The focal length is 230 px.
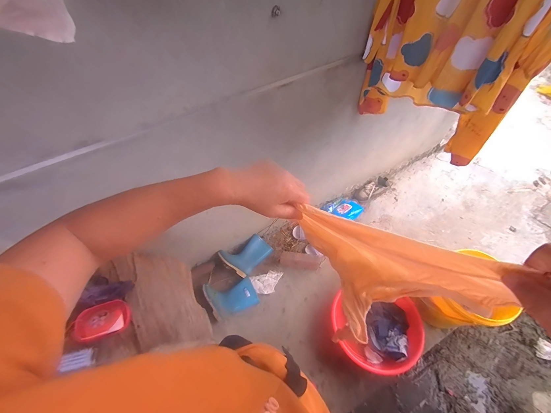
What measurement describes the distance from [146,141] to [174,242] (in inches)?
22.12

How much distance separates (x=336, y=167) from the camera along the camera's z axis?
1302mm

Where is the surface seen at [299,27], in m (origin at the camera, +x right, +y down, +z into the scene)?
(0.070, -0.520, 0.679)

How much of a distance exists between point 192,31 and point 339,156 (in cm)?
87.9

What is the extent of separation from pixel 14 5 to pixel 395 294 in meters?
0.507

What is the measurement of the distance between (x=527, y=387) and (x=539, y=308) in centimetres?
162.7

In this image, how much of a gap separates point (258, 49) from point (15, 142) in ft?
2.125

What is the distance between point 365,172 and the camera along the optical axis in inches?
61.19

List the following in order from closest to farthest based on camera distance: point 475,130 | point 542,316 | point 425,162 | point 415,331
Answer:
point 542,316 → point 475,130 → point 415,331 → point 425,162

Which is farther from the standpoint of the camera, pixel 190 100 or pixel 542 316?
pixel 190 100

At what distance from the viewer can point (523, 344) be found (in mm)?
1230

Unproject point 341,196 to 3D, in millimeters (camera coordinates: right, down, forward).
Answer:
(452, -68, 1592)

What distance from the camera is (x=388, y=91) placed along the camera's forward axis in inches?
34.60

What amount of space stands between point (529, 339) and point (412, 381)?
68.2cm

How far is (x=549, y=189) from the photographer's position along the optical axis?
5.269 ft

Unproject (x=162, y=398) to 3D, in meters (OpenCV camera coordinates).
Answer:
(-0.090, 0.153, 0.186)

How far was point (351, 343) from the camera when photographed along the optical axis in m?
1.122

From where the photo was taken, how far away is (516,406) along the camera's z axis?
1.089 metres

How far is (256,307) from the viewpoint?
126.8 cm

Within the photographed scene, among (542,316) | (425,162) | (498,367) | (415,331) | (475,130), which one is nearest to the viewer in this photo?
(542,316)

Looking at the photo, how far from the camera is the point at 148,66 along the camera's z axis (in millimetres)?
581

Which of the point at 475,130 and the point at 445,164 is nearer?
the point at 475,130

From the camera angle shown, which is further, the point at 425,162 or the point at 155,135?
the point at 425,162
